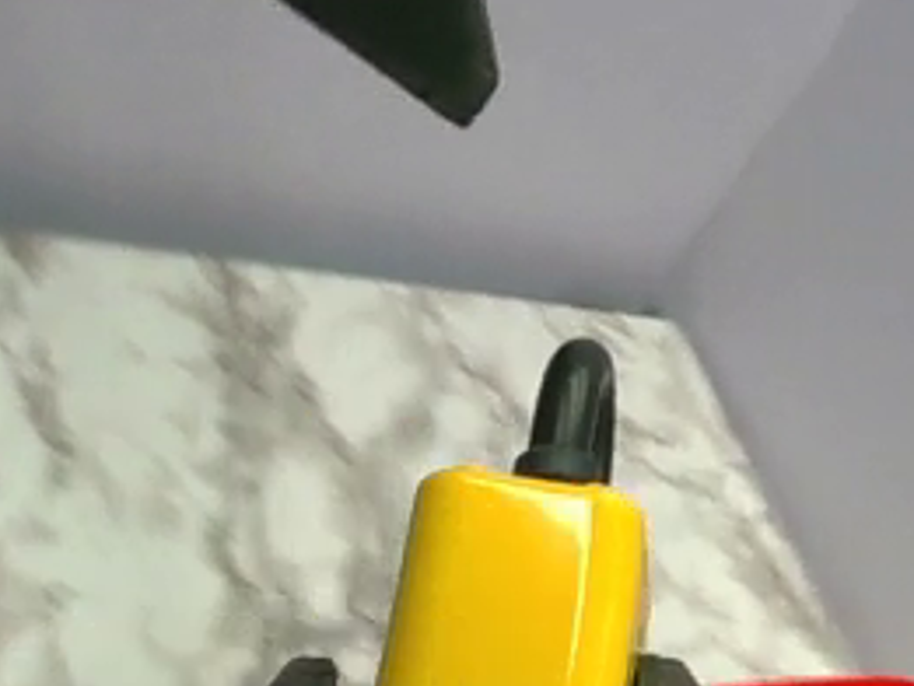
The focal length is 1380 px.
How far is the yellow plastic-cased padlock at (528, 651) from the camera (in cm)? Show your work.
Actual size ≈ 2.3 cm
Edge pixels: (391, 632), (637, 667)
Apparent size = √((637 − 391)² + (667 − 632)²) = 248 px
Distance from the camera = focal length × actual size / apparent size = 1380 × 2.3 / 248 = 12.8 cm
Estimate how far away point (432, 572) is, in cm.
12.9
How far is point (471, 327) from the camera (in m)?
0.935
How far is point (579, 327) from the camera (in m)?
0.999
